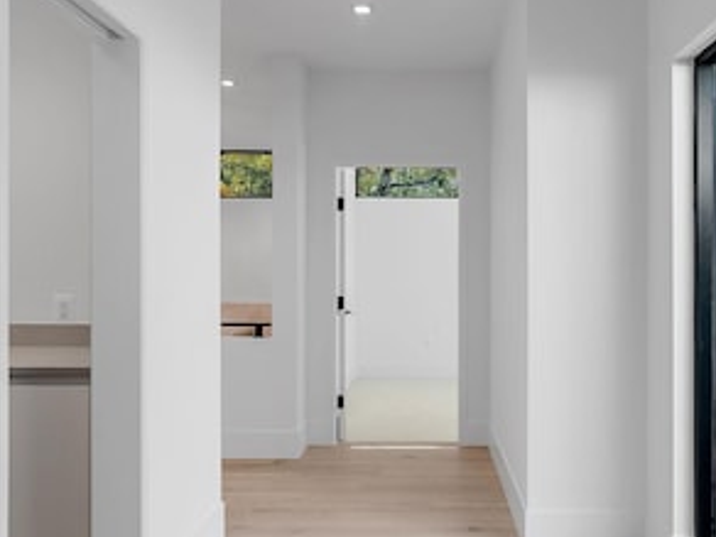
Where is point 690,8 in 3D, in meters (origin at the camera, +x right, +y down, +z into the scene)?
(1.29, -1.01, 3.32)

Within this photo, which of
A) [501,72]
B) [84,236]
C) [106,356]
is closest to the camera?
[106,356]

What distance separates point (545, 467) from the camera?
3981mm

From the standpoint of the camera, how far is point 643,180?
3.95 meters

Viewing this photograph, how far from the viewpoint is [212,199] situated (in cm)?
401

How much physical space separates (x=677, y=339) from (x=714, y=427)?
38 cm

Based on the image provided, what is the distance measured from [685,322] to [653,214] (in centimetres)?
56

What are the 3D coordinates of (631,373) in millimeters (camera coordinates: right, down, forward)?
(1267, 487, 3955)

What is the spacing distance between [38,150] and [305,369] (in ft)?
10.2

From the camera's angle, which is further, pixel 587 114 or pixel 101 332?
pixel 587 114

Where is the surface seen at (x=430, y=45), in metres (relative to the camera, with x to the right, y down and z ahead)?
(0.49, -1.49, 5.84)

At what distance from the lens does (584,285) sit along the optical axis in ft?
13.1

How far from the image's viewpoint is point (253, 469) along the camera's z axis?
5.85m

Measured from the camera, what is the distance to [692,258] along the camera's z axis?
3.58 meters

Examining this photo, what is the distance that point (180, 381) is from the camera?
350 cm

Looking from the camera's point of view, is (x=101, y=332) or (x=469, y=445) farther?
(x=469, y=445)

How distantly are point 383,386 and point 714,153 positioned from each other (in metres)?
7.26

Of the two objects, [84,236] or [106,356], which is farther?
[84,236]

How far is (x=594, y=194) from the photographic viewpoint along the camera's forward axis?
3984 millimetres

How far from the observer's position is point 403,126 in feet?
21.6

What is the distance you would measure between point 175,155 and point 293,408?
3095mm

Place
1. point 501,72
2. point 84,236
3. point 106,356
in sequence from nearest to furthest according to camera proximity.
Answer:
point 106,356
point 84,236
point 501,72

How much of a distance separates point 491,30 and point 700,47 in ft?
7.21
